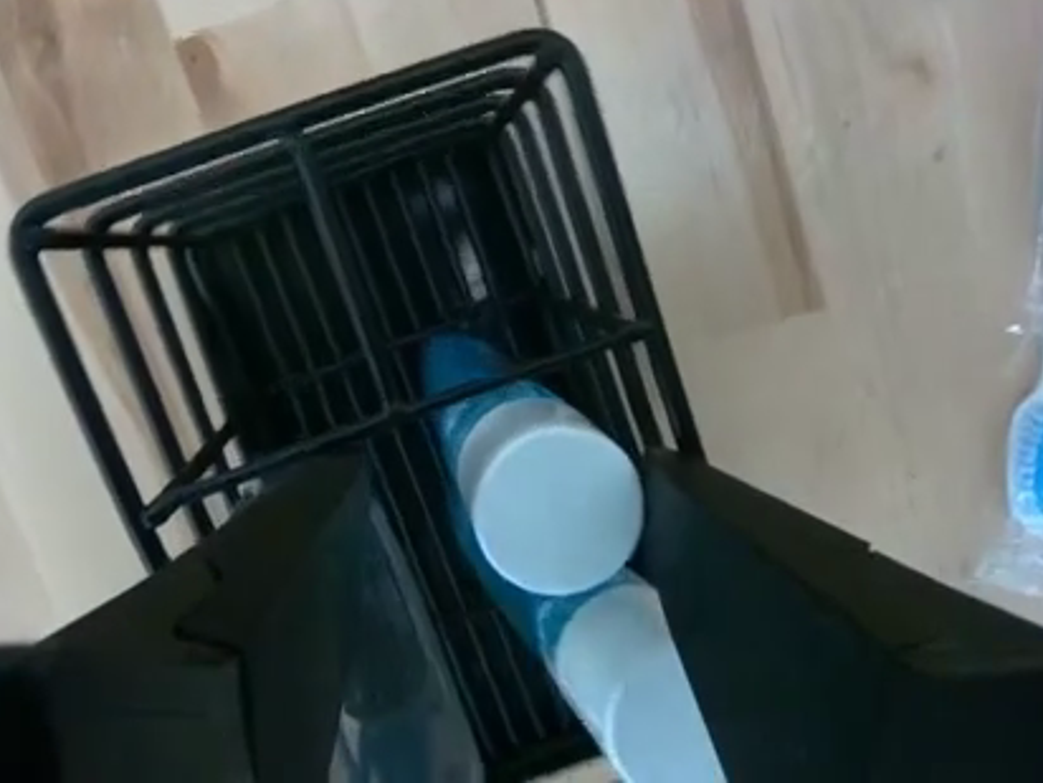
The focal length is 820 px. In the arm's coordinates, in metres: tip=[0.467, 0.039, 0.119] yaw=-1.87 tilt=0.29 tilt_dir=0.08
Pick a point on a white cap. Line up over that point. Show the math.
White cap: pixel (545, 495)
Going straight down, the gripper lands at: (508, 477)
Gap right in the image ≈ 0.004 m
Gap up in the image ≈ -0.001 m
Image right, in the arm's axes = (cos(yaw), sin(yaw)) = (cos(-1.87), sin(-1.87)) = (-0.295, -0.956)
Image up, in the arm's axes = (-sin(yaw), cos(yaw)) = (0.956, -0.295)
Move = gap right · image right + gap up · image up = 0.004 · (-0.295, -0.956) + (-0.001) · (0.956, -0.295) = (-0.002, -0.004) m
Target = tip + move = (0.467, 0.039) + (-0.002, -0.004) = (0.465, 0.035) m
Length of the move = √((-0.002)² + (-0.004)²) = 0.004 m
Lined up already (within 0.02 m)? 0.004 < 0.02, so yes
